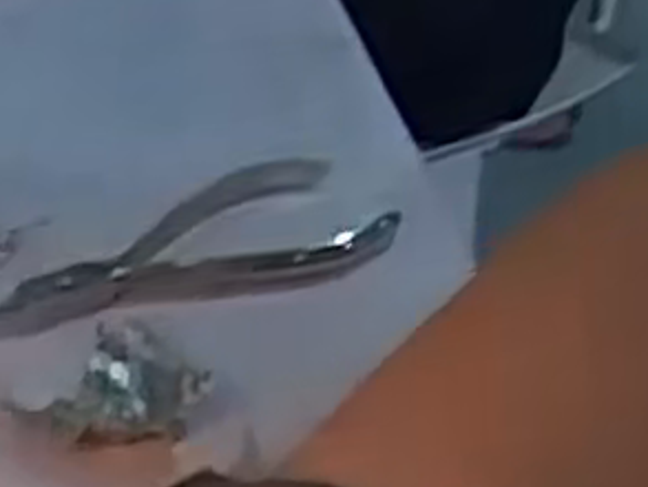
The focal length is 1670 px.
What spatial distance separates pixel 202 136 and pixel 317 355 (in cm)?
9.6

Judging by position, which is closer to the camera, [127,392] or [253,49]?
[127,392]

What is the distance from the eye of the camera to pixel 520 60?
1.49 metres

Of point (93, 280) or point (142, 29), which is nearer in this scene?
point (93, 280)

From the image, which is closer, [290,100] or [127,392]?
[127,392]

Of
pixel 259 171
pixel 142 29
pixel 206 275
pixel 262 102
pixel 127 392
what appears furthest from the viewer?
pixel 142 29

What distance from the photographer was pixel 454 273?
0.49 metres

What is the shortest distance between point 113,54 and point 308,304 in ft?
0.60

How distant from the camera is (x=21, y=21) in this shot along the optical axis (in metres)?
0.63

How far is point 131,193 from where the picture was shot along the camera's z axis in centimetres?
49.8

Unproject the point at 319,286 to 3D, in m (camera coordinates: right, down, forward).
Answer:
(-0.001, 0.012, 0.469)

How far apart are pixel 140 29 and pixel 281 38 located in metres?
0.05

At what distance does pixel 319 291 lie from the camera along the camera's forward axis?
0.47m

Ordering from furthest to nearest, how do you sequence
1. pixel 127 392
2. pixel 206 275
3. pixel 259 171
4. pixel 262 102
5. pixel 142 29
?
pixel 142 29, pixel 262 102, pixel 259 171, pixel 206 275, pixel 127 392

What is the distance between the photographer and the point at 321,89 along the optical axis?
581mm

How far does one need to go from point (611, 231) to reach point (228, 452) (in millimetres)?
119

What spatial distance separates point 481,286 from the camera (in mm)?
333

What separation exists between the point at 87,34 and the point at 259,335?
8.09 inches

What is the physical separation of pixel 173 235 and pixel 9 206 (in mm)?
48

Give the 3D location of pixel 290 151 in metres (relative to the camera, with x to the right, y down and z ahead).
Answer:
(-0.010, -0.029, 0.526)

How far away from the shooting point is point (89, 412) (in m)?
0.41

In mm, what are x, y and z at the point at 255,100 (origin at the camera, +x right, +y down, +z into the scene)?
(-23, -49, 570)

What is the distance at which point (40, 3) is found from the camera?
2.133 feet
